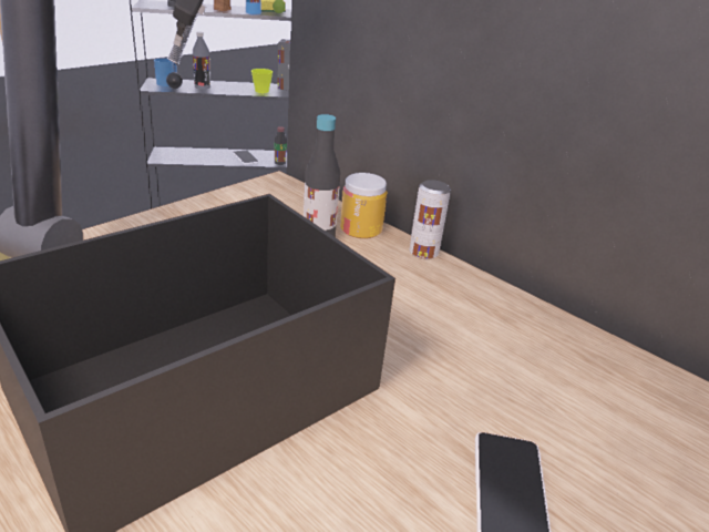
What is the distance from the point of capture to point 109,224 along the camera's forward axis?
105.5cm

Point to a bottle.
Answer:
[322,177]

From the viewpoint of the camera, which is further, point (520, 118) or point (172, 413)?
point (520, 118)

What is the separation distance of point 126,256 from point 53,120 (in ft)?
0.594

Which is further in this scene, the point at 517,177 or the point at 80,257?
the point at 517,177

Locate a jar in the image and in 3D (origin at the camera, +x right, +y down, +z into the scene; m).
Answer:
[363,205], at (0.016, -0.108, 1.049)

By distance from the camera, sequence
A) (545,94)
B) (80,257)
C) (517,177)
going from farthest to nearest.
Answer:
(517,177) → (545,94) → (80,257)

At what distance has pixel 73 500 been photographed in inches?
19.72

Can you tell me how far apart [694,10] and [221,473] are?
2.542 feet

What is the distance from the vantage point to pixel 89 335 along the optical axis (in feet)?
2.395

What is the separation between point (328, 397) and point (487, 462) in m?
0.194

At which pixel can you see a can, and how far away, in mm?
[429, 218], 999 mm

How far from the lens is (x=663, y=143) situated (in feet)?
2.608

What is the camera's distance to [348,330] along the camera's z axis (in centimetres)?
65.1

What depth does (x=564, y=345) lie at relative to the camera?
2.853 ft

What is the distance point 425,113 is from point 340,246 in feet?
1.412

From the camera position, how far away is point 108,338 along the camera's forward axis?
0.751 m

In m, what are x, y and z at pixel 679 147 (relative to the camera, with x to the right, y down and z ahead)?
(0.428, -0.156, 0.783)

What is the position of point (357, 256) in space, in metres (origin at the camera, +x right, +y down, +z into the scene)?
(0.003, -0.011, 0.698)

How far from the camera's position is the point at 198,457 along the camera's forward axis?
0.583 m
